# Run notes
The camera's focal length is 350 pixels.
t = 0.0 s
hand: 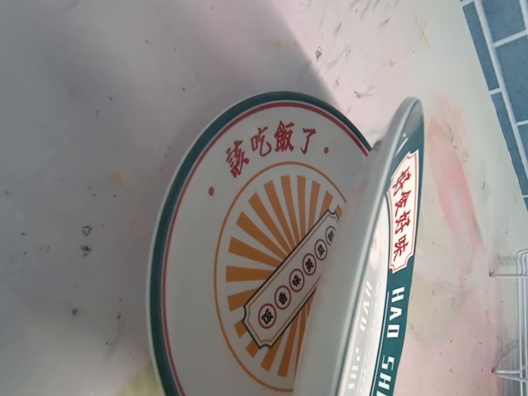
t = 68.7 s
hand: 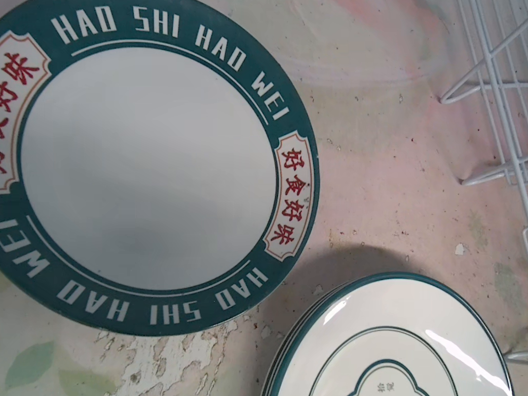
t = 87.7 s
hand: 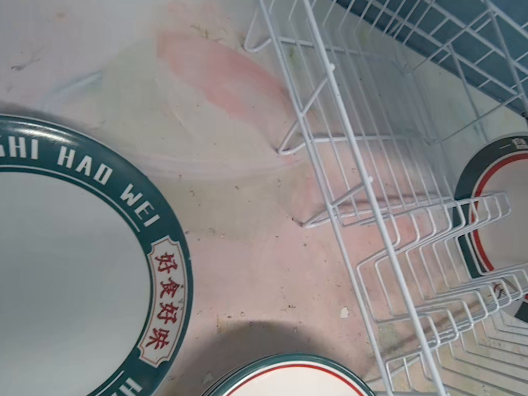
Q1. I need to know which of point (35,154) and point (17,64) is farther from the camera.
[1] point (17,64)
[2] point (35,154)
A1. 1

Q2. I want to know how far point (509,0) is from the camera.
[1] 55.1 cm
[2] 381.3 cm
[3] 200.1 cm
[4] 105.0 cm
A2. 1

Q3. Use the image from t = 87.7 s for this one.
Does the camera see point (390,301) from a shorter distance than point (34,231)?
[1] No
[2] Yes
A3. 1

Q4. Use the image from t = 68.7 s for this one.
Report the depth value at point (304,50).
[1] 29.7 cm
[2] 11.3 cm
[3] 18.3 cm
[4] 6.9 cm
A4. 1

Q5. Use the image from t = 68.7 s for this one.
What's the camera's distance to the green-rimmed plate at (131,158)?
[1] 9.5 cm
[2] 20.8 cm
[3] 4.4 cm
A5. 2

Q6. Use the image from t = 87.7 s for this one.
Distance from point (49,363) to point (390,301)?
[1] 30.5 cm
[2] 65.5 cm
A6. 1

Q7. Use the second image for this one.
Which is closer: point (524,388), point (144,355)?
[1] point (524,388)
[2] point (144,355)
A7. 2

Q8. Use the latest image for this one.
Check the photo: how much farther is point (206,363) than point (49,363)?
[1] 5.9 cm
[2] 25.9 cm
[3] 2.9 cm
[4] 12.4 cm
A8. 1

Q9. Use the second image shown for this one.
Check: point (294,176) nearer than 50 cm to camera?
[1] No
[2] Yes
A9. 2

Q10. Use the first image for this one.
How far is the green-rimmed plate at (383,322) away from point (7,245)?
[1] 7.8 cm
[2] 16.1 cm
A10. 2

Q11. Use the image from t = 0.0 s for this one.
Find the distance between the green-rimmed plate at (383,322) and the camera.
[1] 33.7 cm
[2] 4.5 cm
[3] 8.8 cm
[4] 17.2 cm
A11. 4

